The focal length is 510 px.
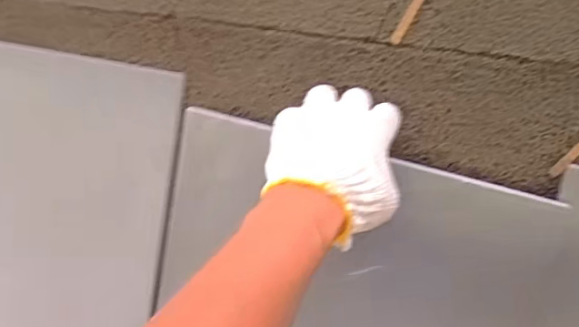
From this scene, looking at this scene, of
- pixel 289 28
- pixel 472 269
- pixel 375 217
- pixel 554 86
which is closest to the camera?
pixel 375 217

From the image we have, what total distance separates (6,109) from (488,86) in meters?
0.444

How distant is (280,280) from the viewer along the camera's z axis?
0.756 ft

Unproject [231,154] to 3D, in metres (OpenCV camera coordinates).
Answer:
(-0.046, -0.007, 0.423)

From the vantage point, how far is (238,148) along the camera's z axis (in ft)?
1.382

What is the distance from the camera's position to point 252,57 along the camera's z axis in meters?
0.459

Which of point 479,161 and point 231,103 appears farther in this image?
point 231,103

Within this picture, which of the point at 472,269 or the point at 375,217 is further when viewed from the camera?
the point at 472,269

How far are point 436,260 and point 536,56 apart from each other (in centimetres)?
24.8

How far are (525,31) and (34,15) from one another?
43.3cm

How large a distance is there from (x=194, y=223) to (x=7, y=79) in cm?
24.1

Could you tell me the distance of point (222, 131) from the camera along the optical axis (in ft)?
1.379

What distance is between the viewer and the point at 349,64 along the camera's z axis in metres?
0.442

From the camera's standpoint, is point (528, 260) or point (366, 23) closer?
point (366, 23)

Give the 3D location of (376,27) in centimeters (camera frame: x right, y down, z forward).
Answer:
(7.5, -11.5, 43.6)

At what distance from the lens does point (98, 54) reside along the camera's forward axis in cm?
49.5

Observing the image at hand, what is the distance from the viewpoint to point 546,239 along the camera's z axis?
0.474m

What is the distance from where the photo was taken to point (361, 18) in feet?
1.438

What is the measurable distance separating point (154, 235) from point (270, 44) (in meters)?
0.202

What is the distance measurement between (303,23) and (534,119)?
211mm

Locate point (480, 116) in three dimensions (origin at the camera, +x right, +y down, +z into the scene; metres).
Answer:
(0.160, -0.040, 0.415)

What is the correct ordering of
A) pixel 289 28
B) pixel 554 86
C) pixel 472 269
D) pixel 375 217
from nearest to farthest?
pixel 375 217
pixel 554 86
pixel 289 28
pixel 472 269

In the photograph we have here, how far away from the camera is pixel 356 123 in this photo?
368mm
